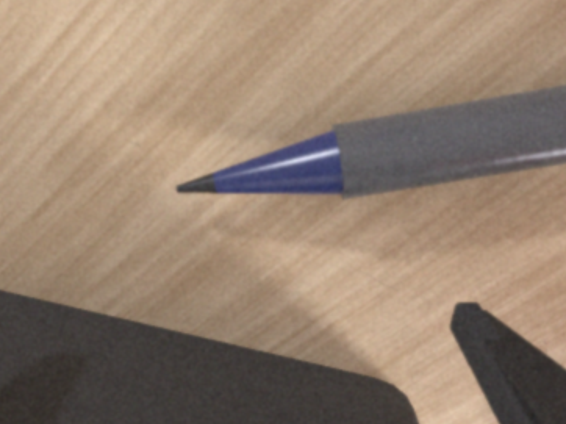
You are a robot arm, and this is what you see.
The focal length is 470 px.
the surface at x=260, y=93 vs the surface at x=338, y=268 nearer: The surface at x=260, y=93
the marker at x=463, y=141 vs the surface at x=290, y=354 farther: The surface at x=290, y=354
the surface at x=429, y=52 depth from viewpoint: 115 millimeters
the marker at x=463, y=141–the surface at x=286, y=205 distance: 48 millimeters
